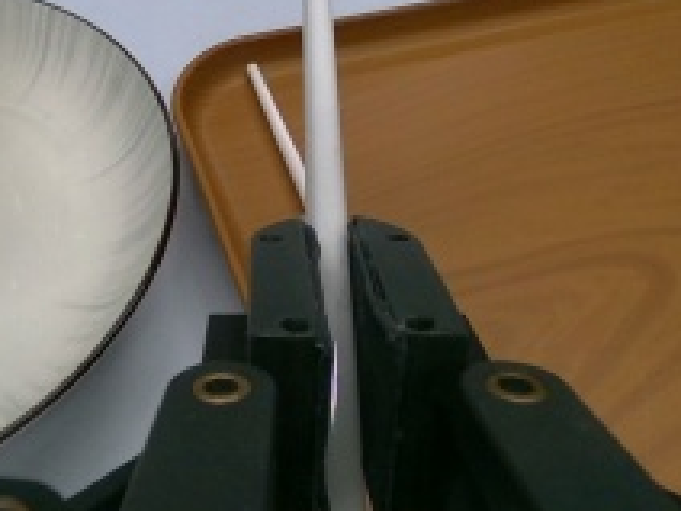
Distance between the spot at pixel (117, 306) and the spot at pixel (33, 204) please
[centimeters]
6.0 centimeters

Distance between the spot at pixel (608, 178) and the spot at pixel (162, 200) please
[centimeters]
14.3 centimeters

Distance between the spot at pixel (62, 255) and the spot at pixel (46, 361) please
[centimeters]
3.5 centimeters

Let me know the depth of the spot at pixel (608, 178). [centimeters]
23.2 centimeters

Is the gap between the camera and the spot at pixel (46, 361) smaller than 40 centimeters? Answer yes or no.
yes

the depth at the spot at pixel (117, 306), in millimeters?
156 millimeters

